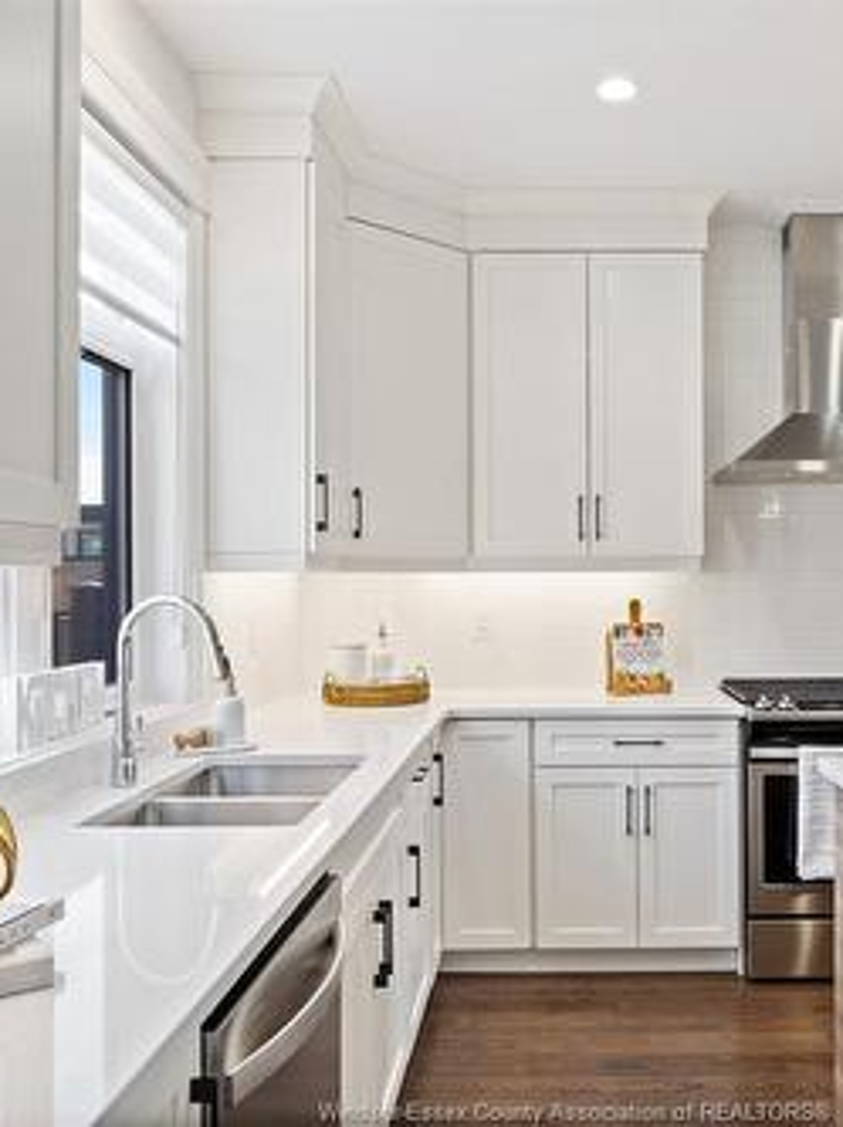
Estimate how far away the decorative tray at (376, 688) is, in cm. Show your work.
Endpoints: (320, 692), (431, 688)
Physical size ≈ 36.9 cm
Size in the image = √((431 - 320)² + (692 - 688)²) = 111 px
Focal length ≈ 1110 px
Distance = focal length · physical size / size in the image = 1110 · 36.9 / 111 = 369.0 cm
